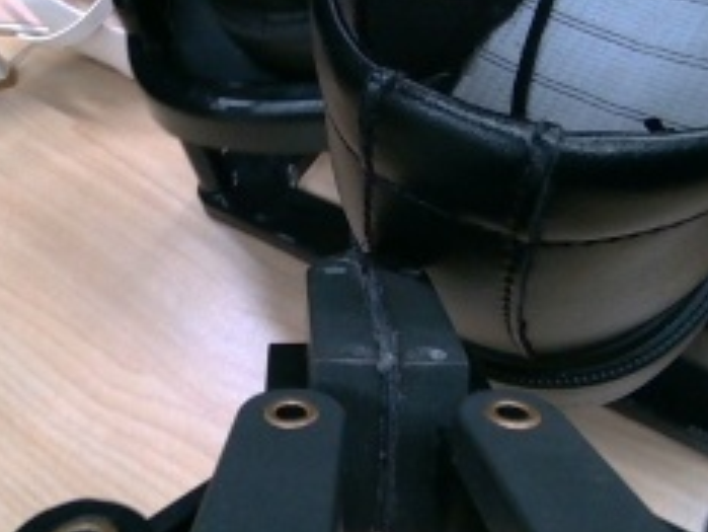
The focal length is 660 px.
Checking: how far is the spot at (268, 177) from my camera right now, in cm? 32.1 cm
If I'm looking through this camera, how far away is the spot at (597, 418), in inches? 10.0 in
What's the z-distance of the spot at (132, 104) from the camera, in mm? 384 mm
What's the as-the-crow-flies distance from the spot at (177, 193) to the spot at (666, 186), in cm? 29.8 cm
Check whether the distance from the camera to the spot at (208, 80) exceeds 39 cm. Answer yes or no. No
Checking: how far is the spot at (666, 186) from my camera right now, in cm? 7.4 cm
